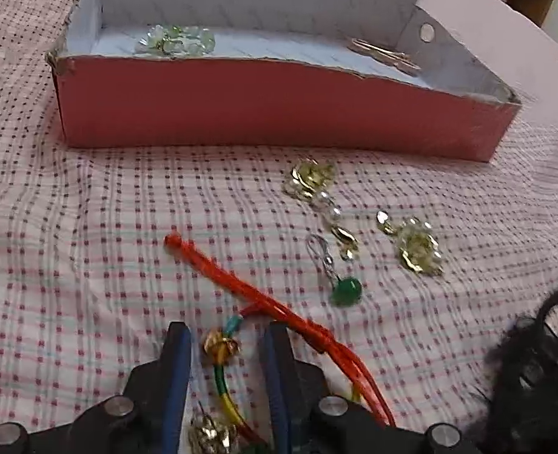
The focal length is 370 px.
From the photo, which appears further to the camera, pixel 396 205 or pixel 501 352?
pixel 396 205

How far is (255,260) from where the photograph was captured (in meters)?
0.131

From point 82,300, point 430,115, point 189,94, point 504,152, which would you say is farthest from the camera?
point 504,152

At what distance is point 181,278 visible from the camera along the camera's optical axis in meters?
0.119

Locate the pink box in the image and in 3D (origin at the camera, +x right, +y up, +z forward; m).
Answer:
[278,113], at (0.000, 0.051, 0.162)

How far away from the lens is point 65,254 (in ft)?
0.364

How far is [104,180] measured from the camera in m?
0.137

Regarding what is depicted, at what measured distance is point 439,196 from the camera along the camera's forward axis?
0.182m

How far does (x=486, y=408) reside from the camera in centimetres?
11.2

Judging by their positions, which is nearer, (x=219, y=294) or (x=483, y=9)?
(x=219, y=294)

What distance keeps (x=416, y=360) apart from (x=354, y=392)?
29 mm

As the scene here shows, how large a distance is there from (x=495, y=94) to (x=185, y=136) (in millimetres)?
217

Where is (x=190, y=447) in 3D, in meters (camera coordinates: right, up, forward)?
(-0.023, -0.061, 0.088)

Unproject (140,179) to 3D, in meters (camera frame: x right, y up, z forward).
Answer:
(-0.056, 0.020, 0.144)

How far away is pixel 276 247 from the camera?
0.136 meters

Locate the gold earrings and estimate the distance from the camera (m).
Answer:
[411,246], 0.154 m

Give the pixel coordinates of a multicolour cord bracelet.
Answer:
[224, 386]

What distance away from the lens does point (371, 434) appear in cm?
7.0

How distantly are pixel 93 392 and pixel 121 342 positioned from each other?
0.018 m

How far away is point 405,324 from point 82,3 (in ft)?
0.746
